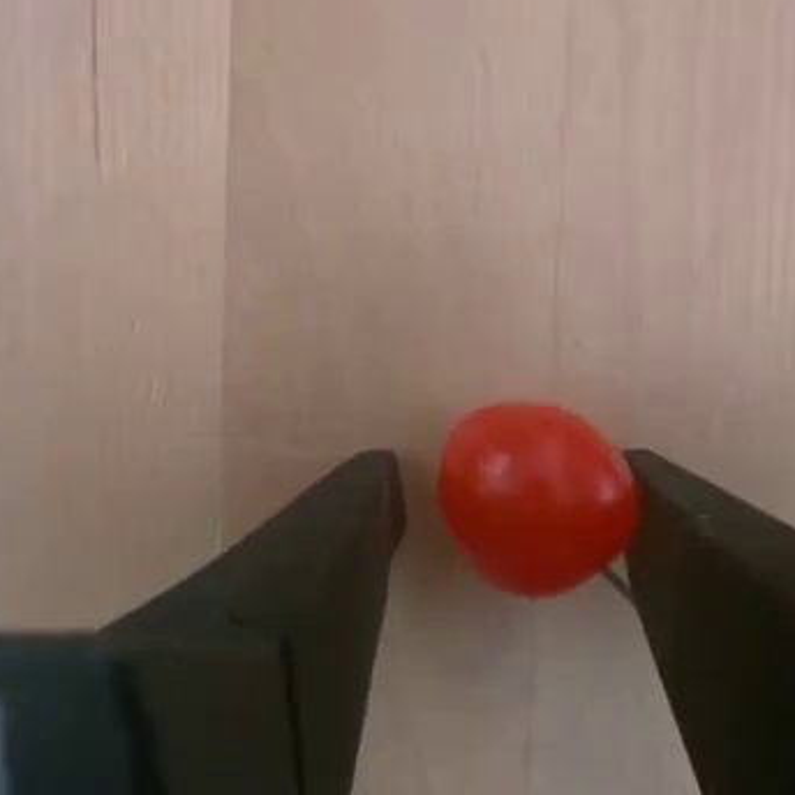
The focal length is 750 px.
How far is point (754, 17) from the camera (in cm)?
10.5
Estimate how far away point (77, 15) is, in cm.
9.9
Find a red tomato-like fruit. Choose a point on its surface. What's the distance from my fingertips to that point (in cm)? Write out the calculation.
Where the fingertips would meet: pixel (497, 502), depth ≈ 10.9 cm
Red tomato-like fruit: pixel (537, 493), depth ≈ 9.1 cm
Ahead = object depth − fingertip depth = 9.1 − 10.9 = -1.8 cm
Right of the fingertips ≈ 0.3 cm
Down from the fingertips ≈ -0.4 cm
Total distance = √(ahead² + right² + down²) = √((-1.8)² + 0.3² + (-0.4)²) = 1.9 cm
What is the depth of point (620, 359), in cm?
10.5
